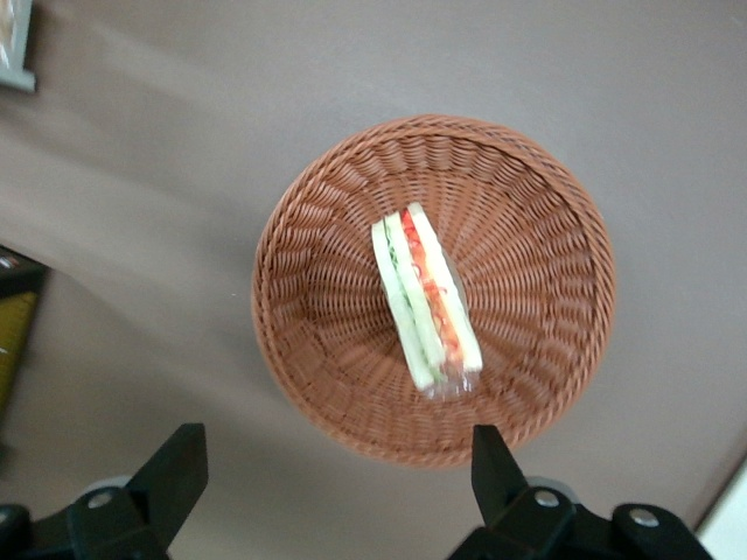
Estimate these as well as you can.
<question>Ignore everything else; how wide is the basket weave at pixel column 519, row 228? (in cm) Leave out the unit.</question>
<answer>28.9</answer>
<question>Depth to the basket weave at pixel column 519, row 228, please. (in cm) Leave out the unit.</question>
<answer>39.1</answer>
